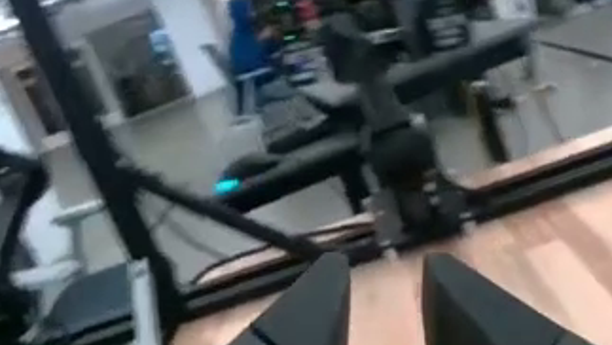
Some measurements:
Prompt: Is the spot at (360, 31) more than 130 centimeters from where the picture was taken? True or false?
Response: False.

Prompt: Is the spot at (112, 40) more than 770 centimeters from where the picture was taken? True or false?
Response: False.

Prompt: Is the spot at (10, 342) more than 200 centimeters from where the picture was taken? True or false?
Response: False.

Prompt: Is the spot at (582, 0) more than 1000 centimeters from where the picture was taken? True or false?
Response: False.

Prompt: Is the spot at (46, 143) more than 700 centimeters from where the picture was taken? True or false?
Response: False.

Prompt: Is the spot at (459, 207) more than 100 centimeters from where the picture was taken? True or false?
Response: False.

